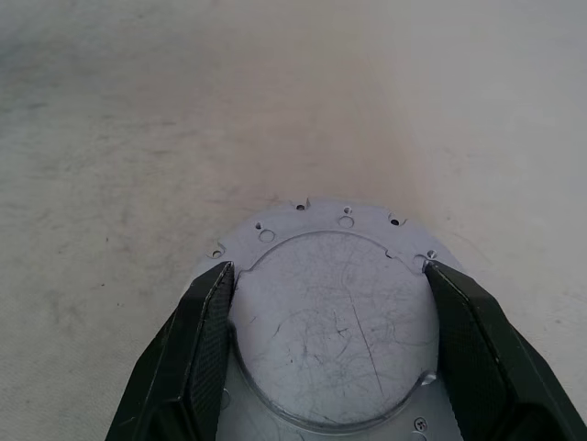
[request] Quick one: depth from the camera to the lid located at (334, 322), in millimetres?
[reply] Around 91 mm
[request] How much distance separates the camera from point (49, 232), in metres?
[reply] Around 0.131 m
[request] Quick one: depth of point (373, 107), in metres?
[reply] Around 0.177 m
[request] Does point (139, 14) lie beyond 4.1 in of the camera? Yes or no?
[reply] Yes
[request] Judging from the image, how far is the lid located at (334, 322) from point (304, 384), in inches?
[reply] Around 0.7 in
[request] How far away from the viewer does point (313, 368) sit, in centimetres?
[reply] Around 8.5 cm
